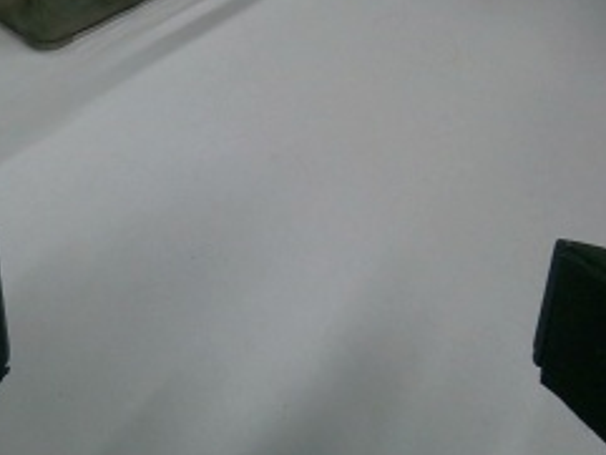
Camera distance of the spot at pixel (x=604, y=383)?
82 millimeters
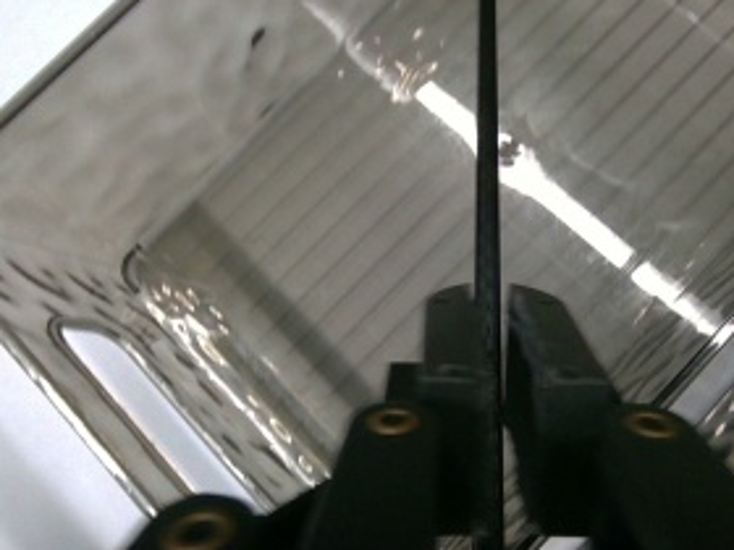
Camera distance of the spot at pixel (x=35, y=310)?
156 millimeters
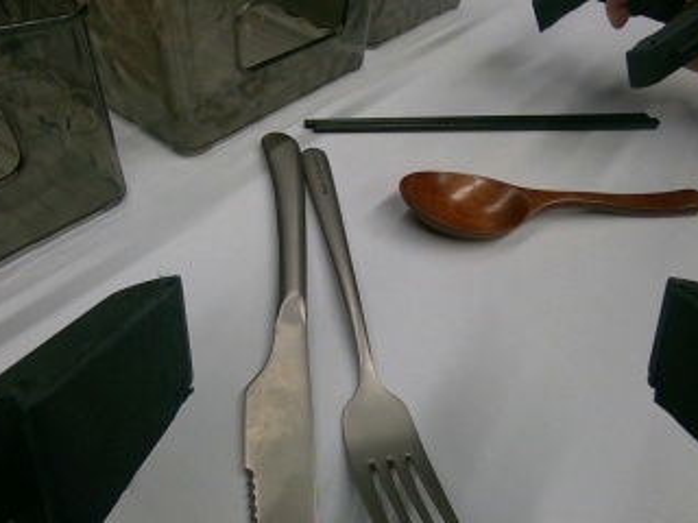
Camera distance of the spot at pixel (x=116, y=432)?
68 millimeters
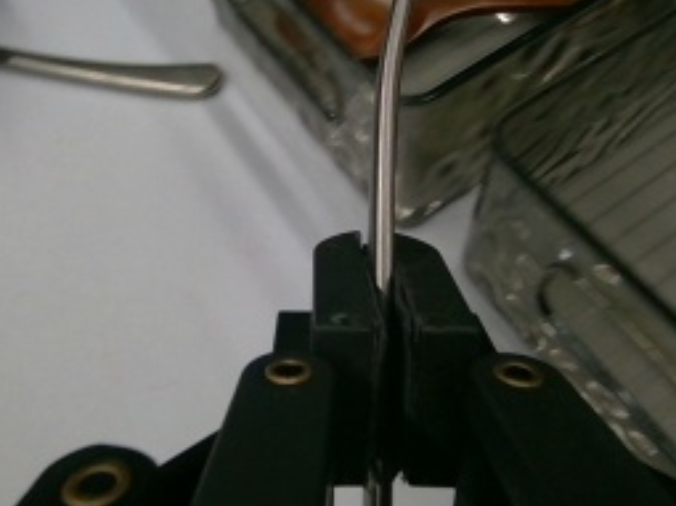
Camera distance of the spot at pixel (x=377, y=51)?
240 millimeters
